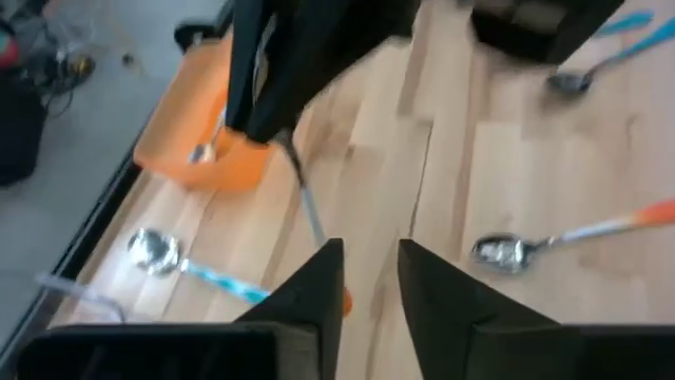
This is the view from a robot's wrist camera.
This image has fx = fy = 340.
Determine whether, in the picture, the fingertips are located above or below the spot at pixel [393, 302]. Above
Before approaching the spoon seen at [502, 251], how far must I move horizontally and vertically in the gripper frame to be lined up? Right: 11.8 centimeters, down: 8.1 centimeters
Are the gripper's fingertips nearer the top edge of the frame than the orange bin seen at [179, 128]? No
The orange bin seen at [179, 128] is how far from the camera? Approximately 42.7 centimeters
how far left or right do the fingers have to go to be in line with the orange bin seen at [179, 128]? Left: 21.3 centimeters
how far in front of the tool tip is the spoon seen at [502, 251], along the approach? Approximately 14.2 centimeters
